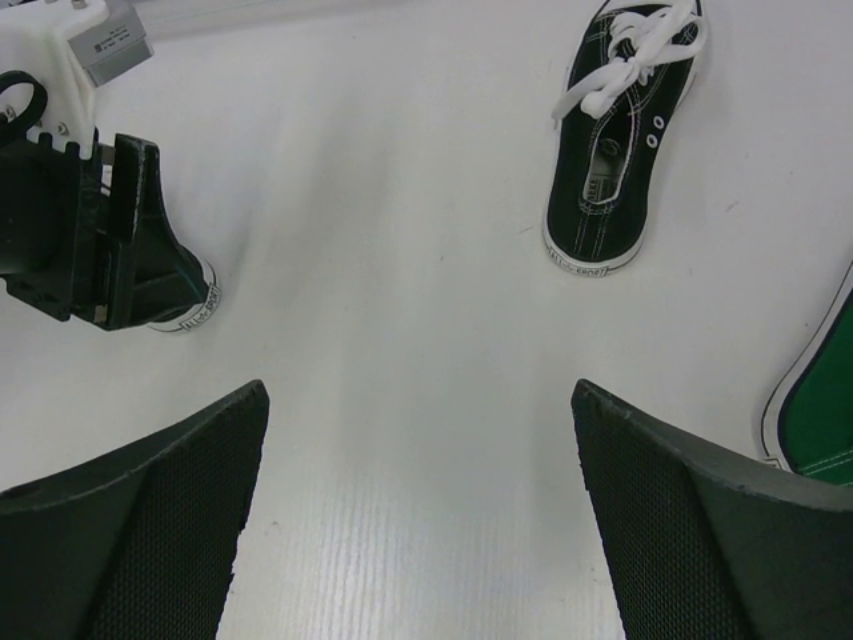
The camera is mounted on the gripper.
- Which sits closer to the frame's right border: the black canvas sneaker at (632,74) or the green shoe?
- The green shoe
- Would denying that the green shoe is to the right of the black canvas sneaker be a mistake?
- Yes
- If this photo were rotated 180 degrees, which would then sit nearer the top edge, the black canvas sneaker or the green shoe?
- The green shoe
